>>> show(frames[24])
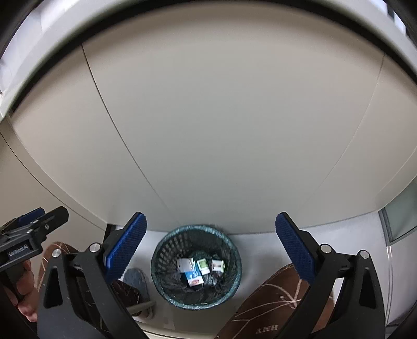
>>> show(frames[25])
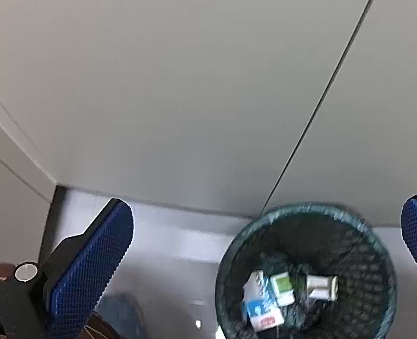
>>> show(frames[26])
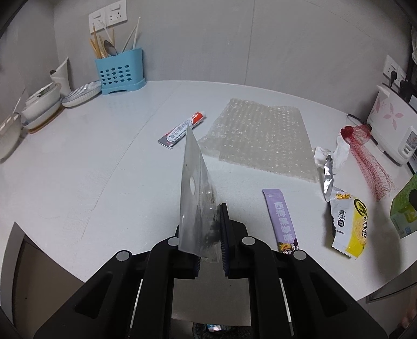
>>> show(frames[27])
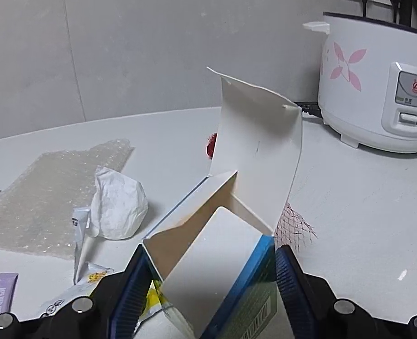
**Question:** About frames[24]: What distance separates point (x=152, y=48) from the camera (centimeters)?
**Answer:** Around 12.1 cm.

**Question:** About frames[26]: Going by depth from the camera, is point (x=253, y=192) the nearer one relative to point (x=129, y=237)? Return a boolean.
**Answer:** false

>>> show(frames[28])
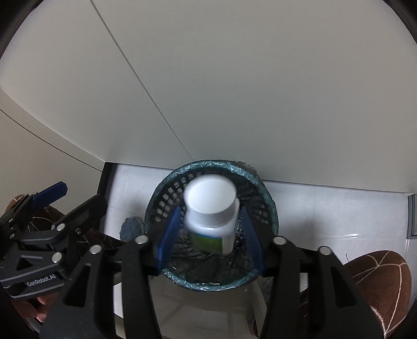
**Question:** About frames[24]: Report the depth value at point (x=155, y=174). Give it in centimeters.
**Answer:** Somewhere near 29.9 cm.

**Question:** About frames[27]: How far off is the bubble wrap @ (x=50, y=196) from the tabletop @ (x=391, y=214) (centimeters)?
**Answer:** About 41.7 cm apart.

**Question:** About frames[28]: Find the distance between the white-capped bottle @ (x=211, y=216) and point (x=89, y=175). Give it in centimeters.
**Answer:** approx 63.2 cm

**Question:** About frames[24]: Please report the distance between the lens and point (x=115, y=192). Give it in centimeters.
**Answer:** 37.2 cm, roughly.

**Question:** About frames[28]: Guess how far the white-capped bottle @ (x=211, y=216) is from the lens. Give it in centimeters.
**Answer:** 8.2 cm.

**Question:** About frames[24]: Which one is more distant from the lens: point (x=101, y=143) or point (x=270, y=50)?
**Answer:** Point (x=101, y=143) is the farther one.

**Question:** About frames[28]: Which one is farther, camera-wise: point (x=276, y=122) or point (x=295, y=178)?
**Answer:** It would be point (x=295, y=178).

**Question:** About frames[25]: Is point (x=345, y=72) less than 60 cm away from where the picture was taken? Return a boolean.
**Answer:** true

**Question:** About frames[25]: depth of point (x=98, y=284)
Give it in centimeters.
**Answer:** Approximately 9.3 cm.

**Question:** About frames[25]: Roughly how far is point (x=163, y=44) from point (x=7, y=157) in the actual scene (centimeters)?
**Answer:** Estimated: 39.4 cm.

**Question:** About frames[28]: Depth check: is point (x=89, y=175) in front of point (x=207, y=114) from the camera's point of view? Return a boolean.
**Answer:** false

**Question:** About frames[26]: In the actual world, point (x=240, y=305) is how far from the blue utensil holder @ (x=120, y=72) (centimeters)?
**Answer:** They're about 57.9 cm apart.

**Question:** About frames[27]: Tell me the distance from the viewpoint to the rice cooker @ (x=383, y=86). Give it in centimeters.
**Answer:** That's 30.3 cm.

